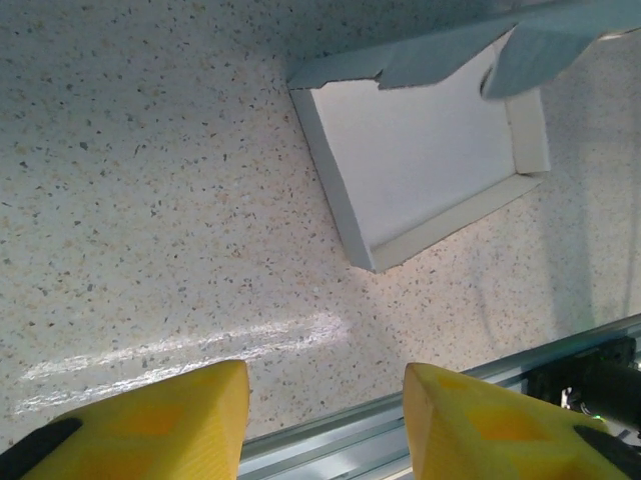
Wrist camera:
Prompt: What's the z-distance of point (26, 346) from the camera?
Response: 0.196m.

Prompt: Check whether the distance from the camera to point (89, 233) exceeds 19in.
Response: No.

